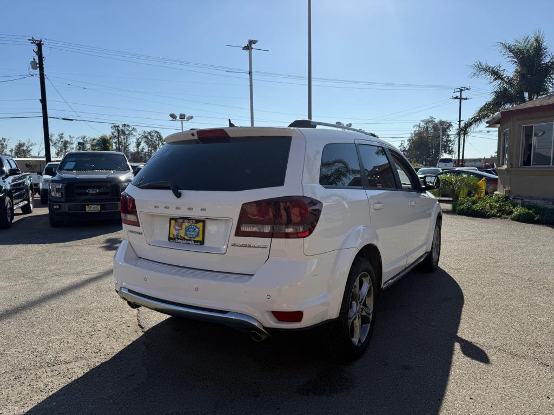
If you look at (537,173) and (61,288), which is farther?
(537,173)

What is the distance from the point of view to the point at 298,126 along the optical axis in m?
3.42

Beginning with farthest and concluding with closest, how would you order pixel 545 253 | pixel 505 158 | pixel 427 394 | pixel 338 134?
pixel 505 158 > pixel 545 253 > pixel 338 134 > pixel 427 394

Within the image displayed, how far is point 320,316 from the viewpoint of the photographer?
278cm

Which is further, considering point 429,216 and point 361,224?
point 429,216

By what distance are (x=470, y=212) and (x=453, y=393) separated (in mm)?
11300

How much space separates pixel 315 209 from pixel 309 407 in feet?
4.17

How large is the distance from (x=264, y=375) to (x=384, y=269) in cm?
143

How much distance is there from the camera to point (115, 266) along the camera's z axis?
339cm

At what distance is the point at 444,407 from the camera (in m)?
2.66

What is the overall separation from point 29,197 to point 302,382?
12.7 metres

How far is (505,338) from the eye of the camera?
146 inches

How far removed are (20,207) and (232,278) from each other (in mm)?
11299

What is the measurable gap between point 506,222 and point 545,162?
3707mm

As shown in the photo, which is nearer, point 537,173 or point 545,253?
point 545,253

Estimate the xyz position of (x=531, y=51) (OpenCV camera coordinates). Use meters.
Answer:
(12.29, -7.56, 20.09)

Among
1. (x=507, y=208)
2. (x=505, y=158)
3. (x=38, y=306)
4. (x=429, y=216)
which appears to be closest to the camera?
(x=38, y=306)

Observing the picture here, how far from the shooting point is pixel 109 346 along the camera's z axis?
3.53 m

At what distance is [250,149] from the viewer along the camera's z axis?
10.1ft

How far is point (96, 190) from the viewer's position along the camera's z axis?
31.8 feet

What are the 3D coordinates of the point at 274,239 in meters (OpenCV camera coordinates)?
(-0.02, 0.20, 2.68)

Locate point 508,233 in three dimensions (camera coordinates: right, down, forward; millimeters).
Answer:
(5226, 593, 9406)

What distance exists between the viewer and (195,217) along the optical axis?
9.66ft
